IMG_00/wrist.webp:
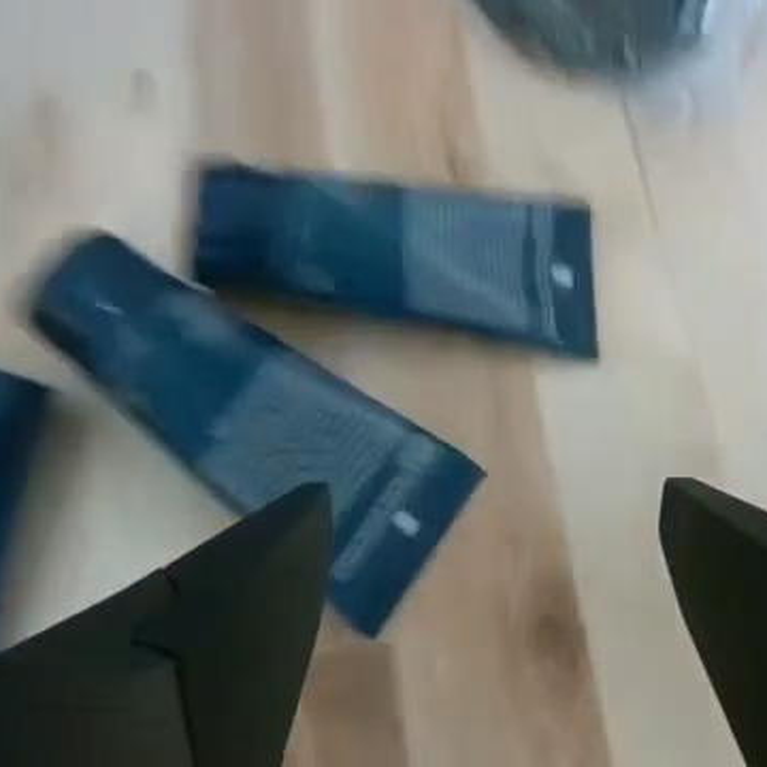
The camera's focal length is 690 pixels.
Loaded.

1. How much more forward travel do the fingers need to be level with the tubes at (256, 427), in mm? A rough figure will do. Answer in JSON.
{"answer_mm": 49}
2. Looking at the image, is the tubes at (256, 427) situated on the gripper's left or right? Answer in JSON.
{"answer": "left"}
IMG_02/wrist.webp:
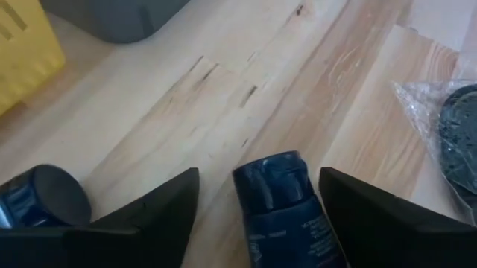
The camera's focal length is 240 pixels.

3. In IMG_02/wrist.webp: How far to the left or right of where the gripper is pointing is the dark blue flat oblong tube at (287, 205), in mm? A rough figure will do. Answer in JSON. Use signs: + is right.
{"right_mm": 6}
